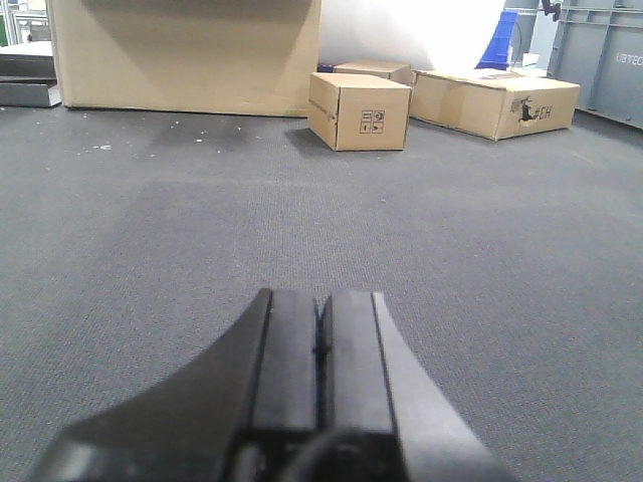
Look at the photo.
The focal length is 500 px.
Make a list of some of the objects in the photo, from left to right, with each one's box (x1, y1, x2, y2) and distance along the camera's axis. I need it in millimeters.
- long brown cardboard box: [48, 0, 320, 116], 882 mm
- small brown cardboard box: [308, 73, 412, 151], 718 mm
- small brown cardboard box: [334, 59, 414, 85], 955 mm
- small brown cardboard box: [411, 69, 580, 141], 848 mm
- gray plastic crate: [548, 0, 643, 129], 1086 mm

